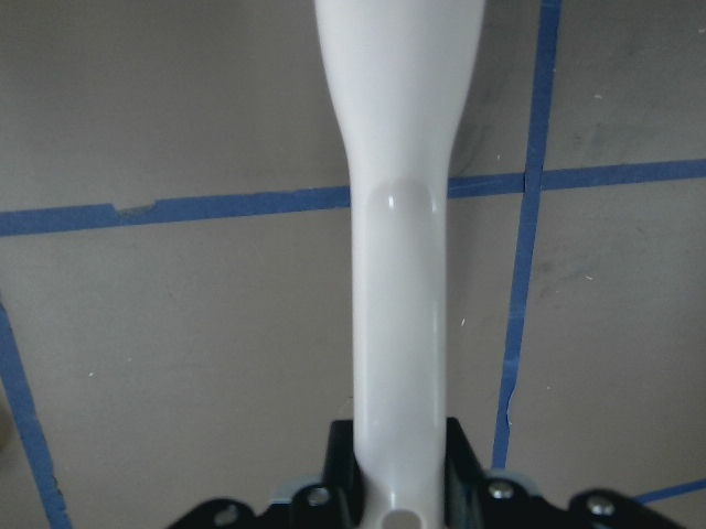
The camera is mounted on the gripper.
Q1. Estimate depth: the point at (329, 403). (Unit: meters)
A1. 0.271 meters

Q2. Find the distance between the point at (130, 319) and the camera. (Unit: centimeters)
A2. 22.8 centimeters

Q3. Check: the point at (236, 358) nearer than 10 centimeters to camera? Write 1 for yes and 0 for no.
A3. 0

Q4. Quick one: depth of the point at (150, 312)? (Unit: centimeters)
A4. 22.9 centimeters

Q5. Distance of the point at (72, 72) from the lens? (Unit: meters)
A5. 0.188 meters

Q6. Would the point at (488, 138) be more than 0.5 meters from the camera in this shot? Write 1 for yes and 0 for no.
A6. 0

